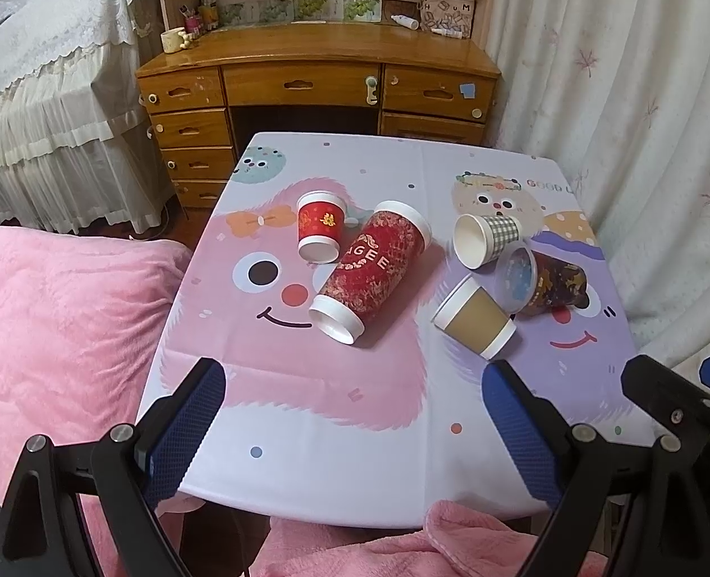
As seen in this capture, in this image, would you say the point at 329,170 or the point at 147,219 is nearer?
the point at 329,170

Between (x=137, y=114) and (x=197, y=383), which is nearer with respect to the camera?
(x=197, y=383)

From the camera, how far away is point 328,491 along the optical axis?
0.305 m

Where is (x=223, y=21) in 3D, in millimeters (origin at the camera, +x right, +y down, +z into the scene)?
(-598, -1177, 1114)

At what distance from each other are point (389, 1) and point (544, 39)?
80.7 cm

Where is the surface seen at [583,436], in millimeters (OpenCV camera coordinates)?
(59, 40, 69)

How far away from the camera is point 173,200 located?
4.661ft

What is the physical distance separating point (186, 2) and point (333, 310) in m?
1.462

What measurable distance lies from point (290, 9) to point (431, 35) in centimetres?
61.5

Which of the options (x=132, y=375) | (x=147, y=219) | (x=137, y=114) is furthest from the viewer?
(x=147, y=219)

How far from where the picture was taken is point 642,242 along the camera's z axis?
15.08 inches

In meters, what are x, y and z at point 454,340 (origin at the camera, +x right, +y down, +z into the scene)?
(0.121, 0.064, 0.405)

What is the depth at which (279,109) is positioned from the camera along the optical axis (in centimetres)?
100.8

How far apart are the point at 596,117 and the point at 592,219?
0.666 ft

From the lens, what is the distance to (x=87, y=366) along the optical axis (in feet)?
1.580

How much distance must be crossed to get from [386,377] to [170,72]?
1.120 metres

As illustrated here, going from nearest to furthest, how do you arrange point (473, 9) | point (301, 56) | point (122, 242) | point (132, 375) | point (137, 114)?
point (132, 375), point (122, 242), point (301, 56), point (473, 9), point (137, 114)

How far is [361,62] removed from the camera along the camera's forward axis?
0.822 m

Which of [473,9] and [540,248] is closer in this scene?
[540,248]

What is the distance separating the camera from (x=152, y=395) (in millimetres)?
348

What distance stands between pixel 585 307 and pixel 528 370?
0.154 m

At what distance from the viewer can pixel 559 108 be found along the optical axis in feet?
1.838

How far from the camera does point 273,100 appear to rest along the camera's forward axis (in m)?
0.941
